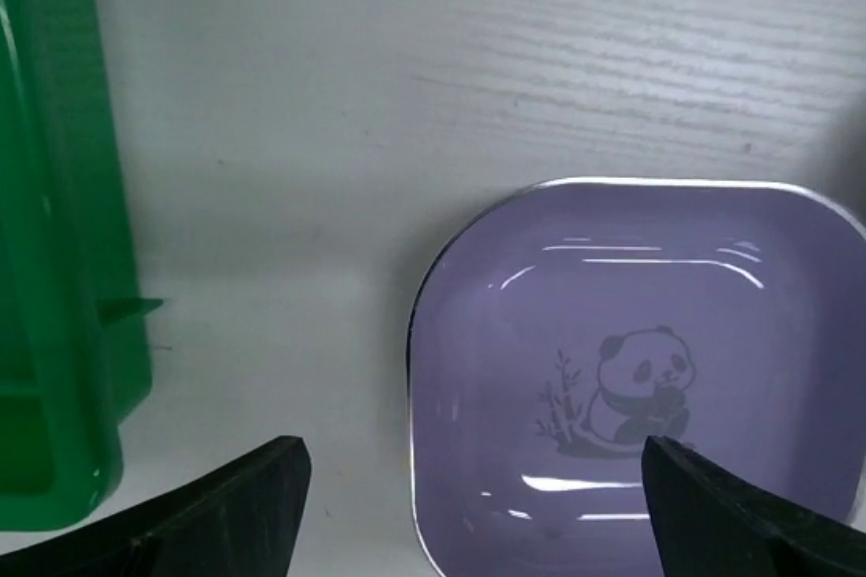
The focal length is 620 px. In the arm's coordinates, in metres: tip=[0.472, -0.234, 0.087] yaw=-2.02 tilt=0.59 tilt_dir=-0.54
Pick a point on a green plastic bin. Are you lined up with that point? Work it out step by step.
Green plastic bin: pixel (68, 326)
Where the gripper would land: (468, 374)
Gap right in the picture ≈ -0.094 m
Gap up in the picture ≈ 0.031 m
Picture right, in the arm's axes = (cos(yaw), sin(yaw)) = (cos(-2.02), sin(-2.02)) = (-0.434, -0.901)
Picture up, in the arm's axes = (-sin(yaw), cos(yaw)) = (0.901, -0.434)
Move = gap right × picture right + gap up × picture up = -0.094 × (-0.434, -0.901) + 0.031 × (0.901, -0.434) = (0.069, 0.071) m
Goal = tip + move = (0.472, -0.234) + (0.069, 0.071) = (0.541, -0.163) m
Length of the move = √(0.069² + 0.071²) = 0.099 m
Lined up (within 0.02 m)? 0.099 ≥ 0.02, so no
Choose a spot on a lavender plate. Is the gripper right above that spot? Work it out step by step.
Lavender plate: pixel (605, 313)
Where the gripper would land: (468, 374)
Gap right in the picture ≈ 0.045 m
Gap up in the picture ≈ 0.021 m
Picture right, in the arm's axes = (cos(yaw), sin(yaw)) = (cos(-2.02), sin(-2.02)) = (-0.434, -0.901)
Picture up, in the arm's axes = (-sin(yaw), cos(yaw)) = (0.901, -0.434)
Move = gap right × picture right + gap up × picture up = 0.045 × (-0.434, -0.901) + 0.021 × (0.901, -0.434) = (-0.001, -0.050) m
Goal = tip + move = (0.472, -0.234) + (-0.001, -0.050) = (0.471, -0.284) m
Length of the move = √((-0.001)² + (-0.050)²) = 0.050 m
Lined up (within 0.02 m)? 0.050 ≥ 0.02, so no
